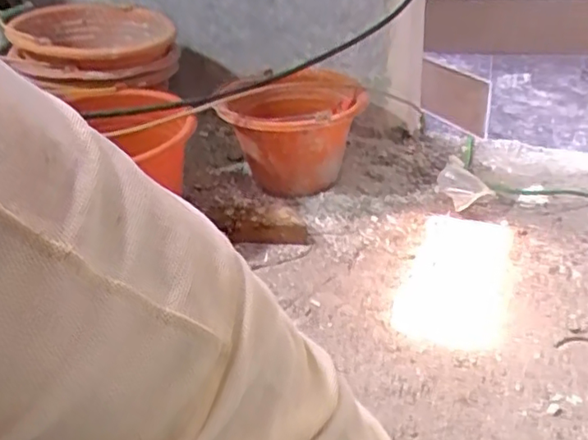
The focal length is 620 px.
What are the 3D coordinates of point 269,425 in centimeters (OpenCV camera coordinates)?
(-0.8, 6.8, 20.4)

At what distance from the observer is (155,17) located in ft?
4.04

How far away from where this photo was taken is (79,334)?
0.16 meters

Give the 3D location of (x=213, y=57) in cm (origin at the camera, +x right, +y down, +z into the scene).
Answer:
(-17.2, -35.0, 132.3)

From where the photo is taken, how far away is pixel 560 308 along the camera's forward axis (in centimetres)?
82.3

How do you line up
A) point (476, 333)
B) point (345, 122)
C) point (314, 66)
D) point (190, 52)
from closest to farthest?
1. point (476, 333)
2. point (345, 122)
3. point (314, 66)
4. point (190, 52)

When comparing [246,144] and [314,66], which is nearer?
[246,144]

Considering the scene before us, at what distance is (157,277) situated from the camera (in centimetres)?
18.4

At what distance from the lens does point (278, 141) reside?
1004 mm

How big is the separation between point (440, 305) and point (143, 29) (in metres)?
0.80

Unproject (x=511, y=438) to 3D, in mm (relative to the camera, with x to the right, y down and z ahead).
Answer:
(229, 231, 649)

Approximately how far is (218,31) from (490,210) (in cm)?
65.6

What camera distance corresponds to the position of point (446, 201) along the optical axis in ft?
3.51

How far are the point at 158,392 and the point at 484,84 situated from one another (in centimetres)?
211.9

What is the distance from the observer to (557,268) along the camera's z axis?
904mm

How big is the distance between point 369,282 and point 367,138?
45.8 centimetres

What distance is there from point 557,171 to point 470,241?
32.4 cm

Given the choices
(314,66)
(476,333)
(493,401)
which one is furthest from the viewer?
(314,66)

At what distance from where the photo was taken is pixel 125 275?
0.18m

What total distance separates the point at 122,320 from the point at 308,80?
1015 millimetres

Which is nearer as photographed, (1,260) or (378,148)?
(1,260)

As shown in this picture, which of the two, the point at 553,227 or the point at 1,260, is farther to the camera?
the point at 553,227

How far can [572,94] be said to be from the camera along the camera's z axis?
6.377 feet
